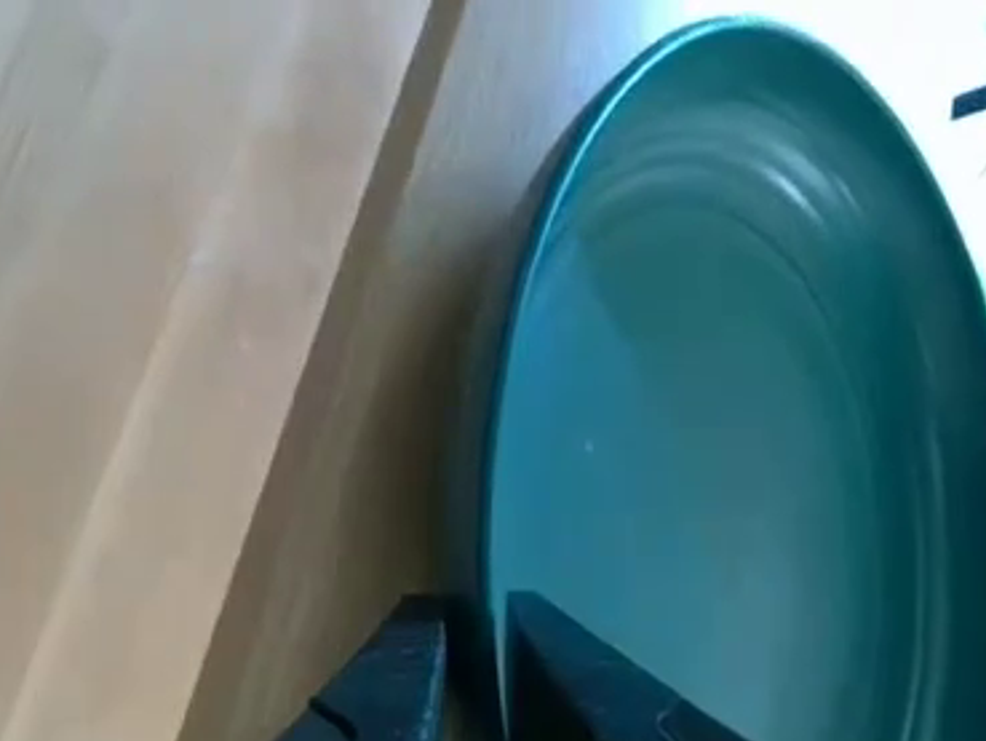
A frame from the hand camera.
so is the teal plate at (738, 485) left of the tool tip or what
no
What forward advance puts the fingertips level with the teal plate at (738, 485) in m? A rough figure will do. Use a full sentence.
Looking down the gripper's axis, the fingertips are behind the teal plate at (738, 485) by 0.08 m.
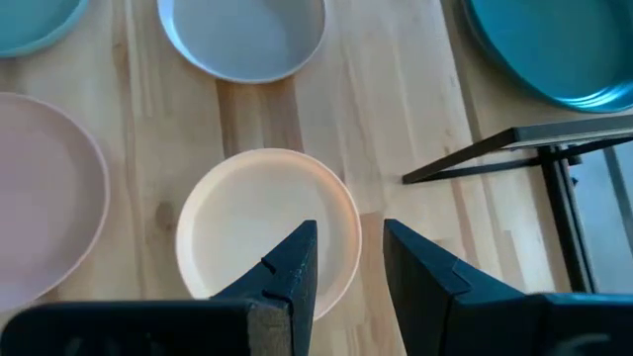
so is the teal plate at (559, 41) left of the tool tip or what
no
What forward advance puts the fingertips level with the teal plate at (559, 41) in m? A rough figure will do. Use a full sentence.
Looking down the gripper's axis, the fingertips are behind the teal plate at (559, 41) by 0.20 m.
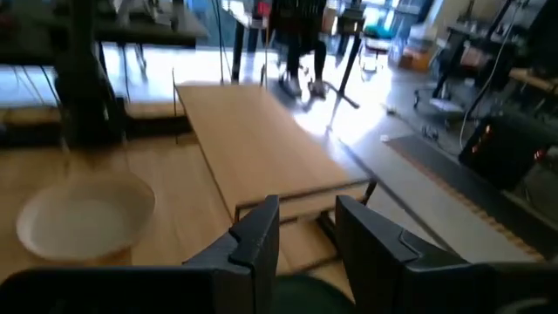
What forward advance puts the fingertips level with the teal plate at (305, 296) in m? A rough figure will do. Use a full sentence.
Looking down the gripper's axis, the fingertips are behind the teal plate at (305, 296) by 0.21 m.
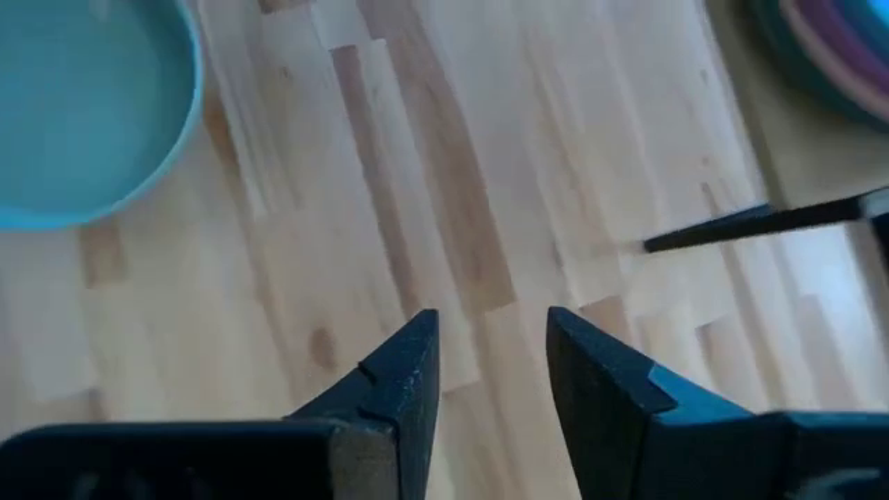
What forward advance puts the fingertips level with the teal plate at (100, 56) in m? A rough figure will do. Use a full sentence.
Looking down the gripper's axis, the fingertips are behind the teal plate at (100, 56) by 0.26 m.
